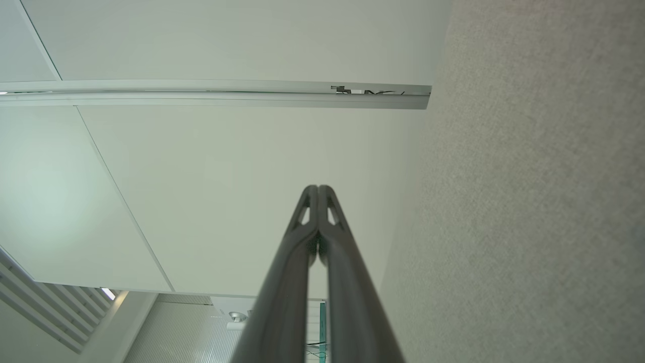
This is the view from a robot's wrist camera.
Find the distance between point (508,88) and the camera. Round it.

19 cm

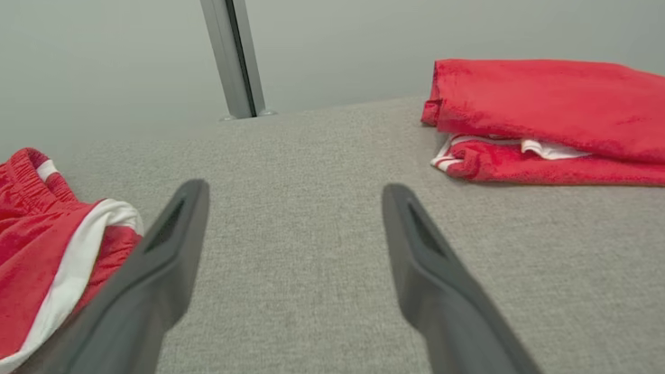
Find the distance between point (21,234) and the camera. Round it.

25 cm

